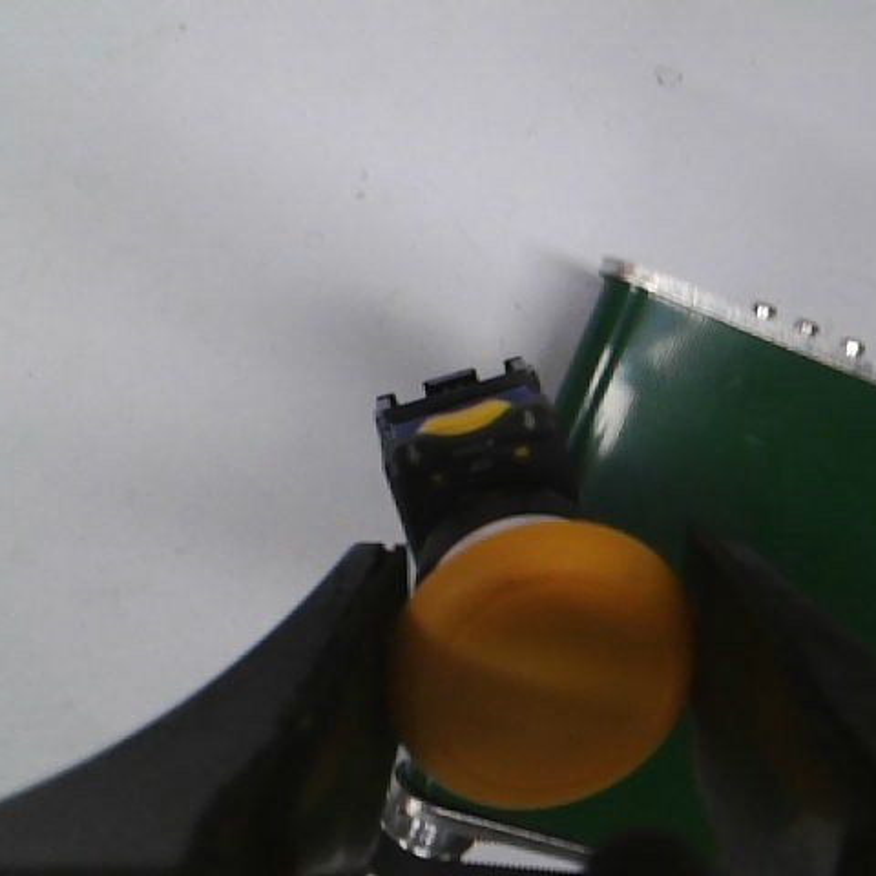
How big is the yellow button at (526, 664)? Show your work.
True span ~ 3.6 cm
Edge pixels: (391, 664), (690, 664)
Apparent span = 690 - 391 = 299 px
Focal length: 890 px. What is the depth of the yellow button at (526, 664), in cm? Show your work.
Depth = focal length * true span / apparent span = 890 * 3.6 / 299 = 10.7 cm
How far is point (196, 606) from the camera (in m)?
0.291
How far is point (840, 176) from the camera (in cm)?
31.3
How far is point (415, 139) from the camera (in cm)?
28.7
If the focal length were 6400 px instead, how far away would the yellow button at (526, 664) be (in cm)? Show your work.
Depth = focal length * true span / apparent span = 6400 * 3.6 / 299 = 77.1 cm
